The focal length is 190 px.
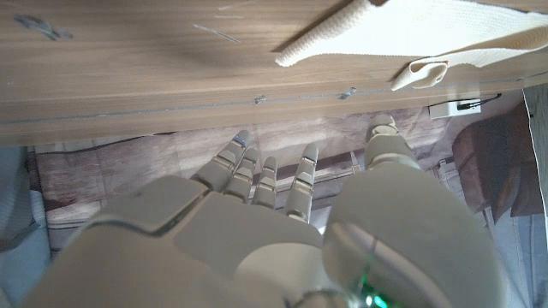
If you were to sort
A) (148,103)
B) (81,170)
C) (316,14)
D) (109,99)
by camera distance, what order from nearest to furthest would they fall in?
(316,14), (109,99), (148,103), (81,170)

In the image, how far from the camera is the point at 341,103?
46.3 cm

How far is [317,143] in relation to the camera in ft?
2.09

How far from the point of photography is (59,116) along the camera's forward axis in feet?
0.96

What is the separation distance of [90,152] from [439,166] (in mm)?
1161

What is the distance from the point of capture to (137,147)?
562mm

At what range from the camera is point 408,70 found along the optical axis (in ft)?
0.86

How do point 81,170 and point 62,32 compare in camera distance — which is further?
point 81,170

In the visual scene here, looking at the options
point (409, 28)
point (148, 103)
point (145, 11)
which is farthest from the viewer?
point (148, 103)

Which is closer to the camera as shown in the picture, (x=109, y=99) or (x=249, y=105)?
(x=109, y=99)

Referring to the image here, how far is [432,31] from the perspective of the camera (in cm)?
17.8

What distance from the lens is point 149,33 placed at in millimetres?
135

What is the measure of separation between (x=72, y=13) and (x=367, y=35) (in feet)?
0.69

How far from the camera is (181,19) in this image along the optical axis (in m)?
0.12

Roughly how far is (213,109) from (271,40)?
23.5 centimetres

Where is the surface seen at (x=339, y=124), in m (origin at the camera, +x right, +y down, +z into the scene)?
(0.212, -0.114, 0.650)

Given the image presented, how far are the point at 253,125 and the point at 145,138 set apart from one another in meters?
0.32

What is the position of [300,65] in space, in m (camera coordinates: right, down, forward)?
(0.026, -0.101, 0.218)

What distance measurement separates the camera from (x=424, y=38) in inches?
7.47

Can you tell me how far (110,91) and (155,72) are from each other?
7.8 cm

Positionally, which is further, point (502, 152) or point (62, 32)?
point (502, 152)

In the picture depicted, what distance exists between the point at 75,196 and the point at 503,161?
152.0cm

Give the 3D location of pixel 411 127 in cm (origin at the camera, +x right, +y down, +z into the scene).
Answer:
(49.3, -11.1, 70.0)
